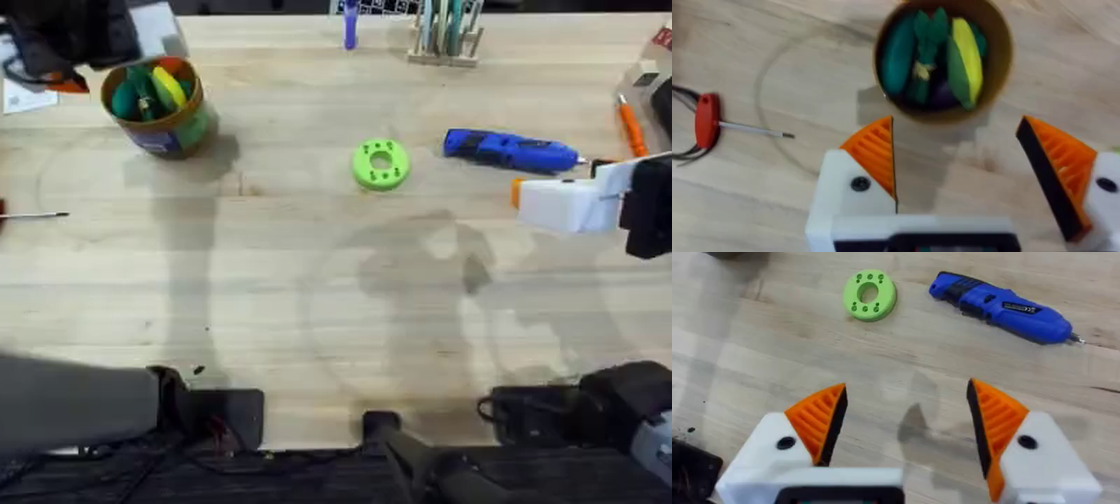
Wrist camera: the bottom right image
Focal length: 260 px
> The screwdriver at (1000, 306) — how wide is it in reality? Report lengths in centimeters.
Roughly 5.1 centimeters.
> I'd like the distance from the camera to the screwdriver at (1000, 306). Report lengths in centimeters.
Roughly 35.7 centimeters.
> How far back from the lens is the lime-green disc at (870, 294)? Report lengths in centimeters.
Roughly 44.4 centimeters.
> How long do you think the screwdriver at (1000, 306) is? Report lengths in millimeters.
Roughly 232 millimeters.
